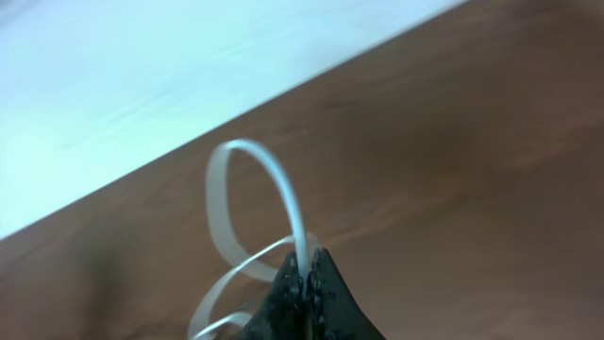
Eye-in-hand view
How much farther from the viewer is the spot at pixel (146, 149) than the spot at pixel (25, 30) in centimetres?
~24 cm
Depth order question: does the spot at pixel (502, 302) come after the spot at pixel (26, 148) going away from the camera?
no
What depth would a depth sensor at the camera report for the spot at pixel (213, 256) in centimetres?
~55 cm
Depth of the spot at pixel (446, 122) from the viewer in centimetres?
~51 cm
How far does the camera sit from the spot at pixel (584, 114) in centimetres?
~45 cm
Please estimate how far the spot at pixel (584, 114) lies from the spot at pixel (502, 302). Give it in centimetres.
~30 cm
How far is the spot at pixel (213, 256) from the spot at pixel (26, 148) in centimetres?
~42 cm
How far is the spot at pixel (446, 122) away from the spot at pixel (146, 149) in centimetres?
~61 cm
